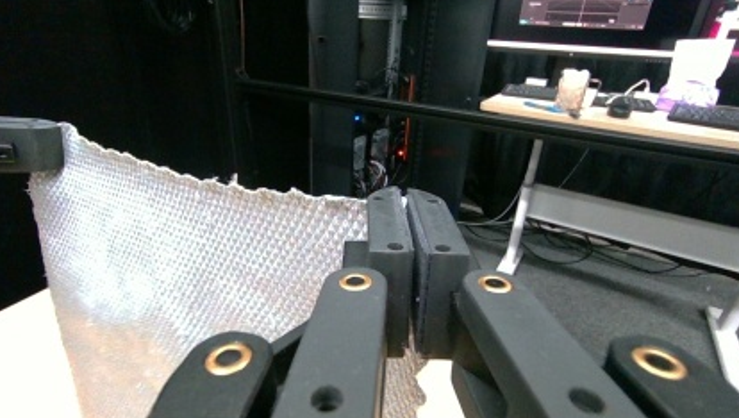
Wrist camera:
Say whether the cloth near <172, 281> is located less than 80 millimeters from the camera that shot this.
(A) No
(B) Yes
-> (A) No
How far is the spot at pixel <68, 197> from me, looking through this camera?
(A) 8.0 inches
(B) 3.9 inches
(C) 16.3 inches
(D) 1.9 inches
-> (A) 8.0 inches
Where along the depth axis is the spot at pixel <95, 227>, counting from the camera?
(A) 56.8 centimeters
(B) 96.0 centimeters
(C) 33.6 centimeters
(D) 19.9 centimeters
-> (D) 19.9 centimeters
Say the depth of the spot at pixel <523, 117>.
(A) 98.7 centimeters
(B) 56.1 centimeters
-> (A) 98.7 centimeters
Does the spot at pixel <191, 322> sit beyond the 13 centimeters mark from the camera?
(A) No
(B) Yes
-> (B) Yes
